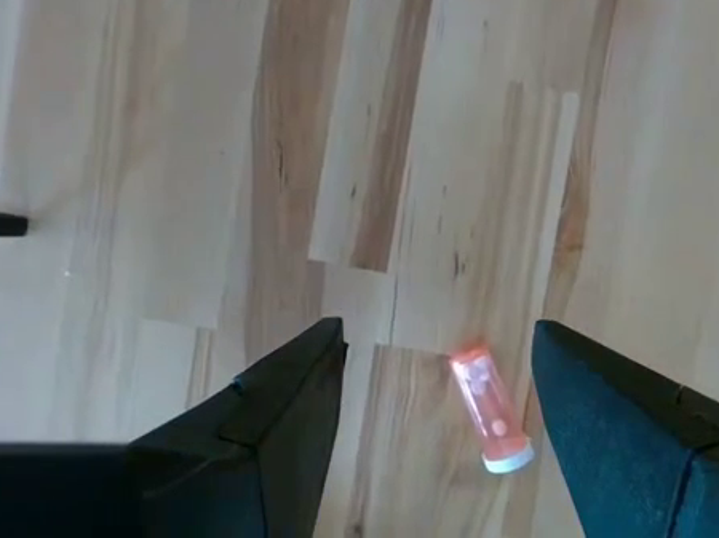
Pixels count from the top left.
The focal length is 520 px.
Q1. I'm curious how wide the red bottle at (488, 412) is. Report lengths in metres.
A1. 0.024 metres

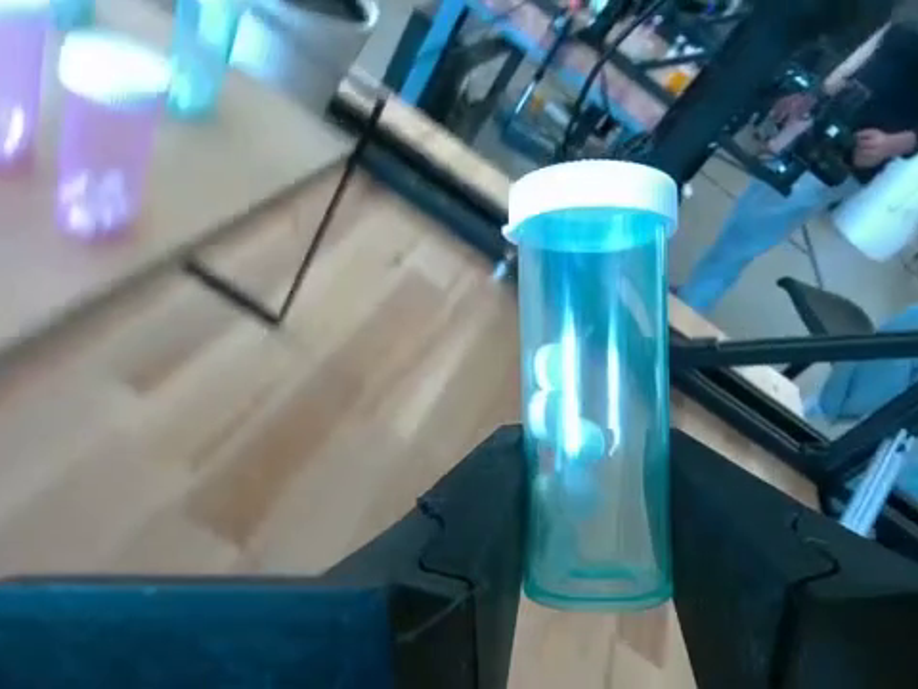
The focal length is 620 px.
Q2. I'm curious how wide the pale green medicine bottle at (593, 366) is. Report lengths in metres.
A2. 0.023 metres

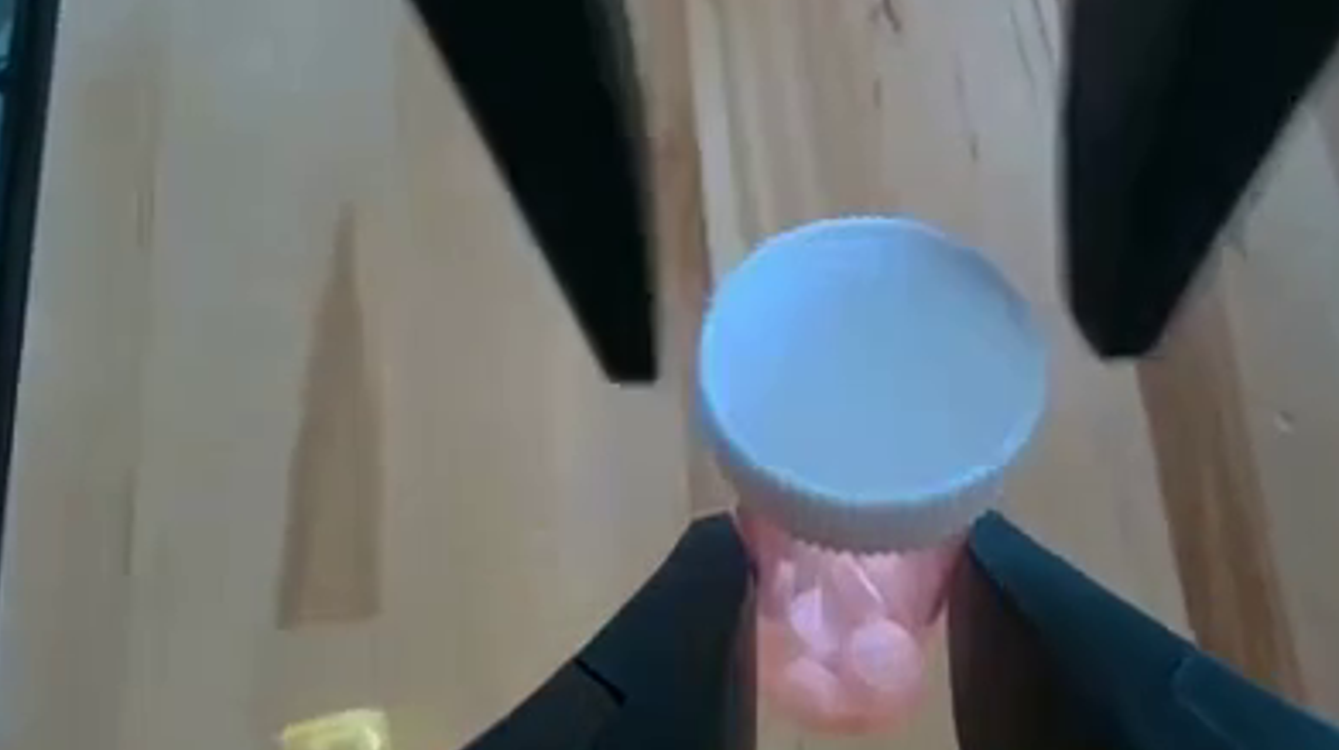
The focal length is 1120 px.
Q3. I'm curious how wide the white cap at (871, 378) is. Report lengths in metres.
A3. 0.024 metres

